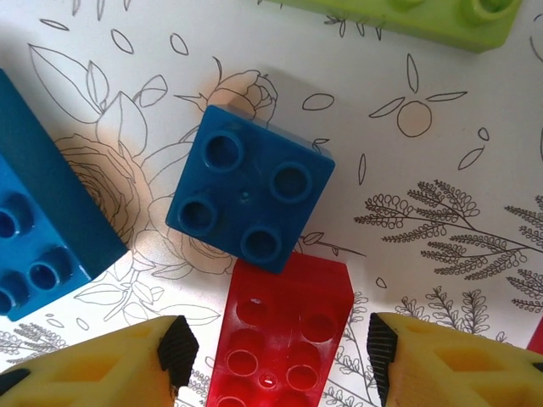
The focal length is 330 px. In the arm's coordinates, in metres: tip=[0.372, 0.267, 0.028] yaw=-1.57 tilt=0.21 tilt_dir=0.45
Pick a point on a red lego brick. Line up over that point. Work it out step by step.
Red lego brick: pixel (284, 339)
Spot straight below the gripper: (278, 329)
Gap right in the image ≈ 0.002 m
Gap up in the image ≈ -0.001 m
Image right, in the arm's axes = (cos(yaw), sin(yaw)) = (cos(-1.57), sin(-1.57)) = (0.001, -1.000)
Image up, in the arm's axes = (-sin(yaw), cos(yaw)) = (1.000, 0.001)
Move = gap right * image right + gap up * image up = 0.002 * (0.001, -1.000) + (-0.001) * (1.000, 0.001) = (-0.001, -0.002) m
New position = tip + move = (0.372, 0.267) + (-0.001, -0.002) = (0.371, 0.265) m
Length of the move = sqrt((-0.001)^2 + (-0.002)^2) = 0.002 m
Lined up to begin with (within 0.02 m)? 0.002 < 0.02, so yes
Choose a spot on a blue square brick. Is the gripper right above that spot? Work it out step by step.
Blue square brick: pixel (250, 199)
Spot straight below the gripper: (278, 329)
Gap right in the image ≈ -0.005 m
Gap up in the image ≈ 0.039 m
Image right, in the arm's axes = (cos(yaw), sin(yaw)) = (cos(-1.57), sin(-1.57)) = (0.001, -1.000)
Image up, in the arm's axes = (-sin(yaw), cos(yaw)) = (1.000, 0.001)
Move = gap right * image right + gap up * image up = -0.005 * (0.001, -1.000) + 0.039 * (1.000, 0.001) = (0.039, 0.005) m
New position = tip + move = (0.372, 0.267) + (0.039, 0.005) = (0.411, 0.272) m
Length of the move = sqrt(0.039^2 + 0.005^2) = 0.039 m
Lined up (within 0.02 m)? 0.039 >= 0.02, so no
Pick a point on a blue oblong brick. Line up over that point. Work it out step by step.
Blue oblong brick: pixel (38, 242)
Spot straight below the gripper: (278, 329)
Gap right in the image ≈ -0.061 m
Gap up in the image ≈ 0.028 m
Image right, in the arm's axes = (cos(yaw), sin(yaw)) = (cos(-1.57), sin(-1.57)) = (0.001, -1.000)
Image up, in the arm's axes = (-sin(yaw), cos(yaw)) = (1.000, 0.001)
Move = gap right * image right + gap up * image up = -0.061 * (0.001, -1.000) + 0.028 * (1.000, 0.001) = (0.028, 0.061) m
New position = tip + move = (0.372, 0.267) + (0.028, 0.061) = (0.400, 0.328) m
Length of the move = sqrt(0.028^2 + 0.061^2) = 0.067 m
Lined up to begin with (within 0.02 m)? 0.067 >= 0.02, so no
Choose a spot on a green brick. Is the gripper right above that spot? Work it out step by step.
Green brick: pixel (407, 15)
Spot straight below the gripper: (278, 329)
Gap right in the image ≈ 0.031 m
Gap up in the image ≈ 0.079 m
Image right, in the arm's axes = (cos(yaw), sin(yaw)) = (cos(-1.57), sin(-1.57)) = (0.001, -1.000)
Image up, in the arm's axes = (-sin(yaw), cos(yaw)) = (1.000, 0.001)
Move = gap right * image right + gap up * image up = 0.031 * (0.001, -1.000) + 0.079 * (1.000, 0.001) = (0.079, -0.031) m
New position = tip + move = (0.372, 0.267) + (0.079, -0.031) = (0.451, 0.236) m
Length of the move = sqrt(0.079^2 + (-0.031)^2) = 0.085 m
Lined up (within 0.02 m)? 0.085 >= 0.02, so no
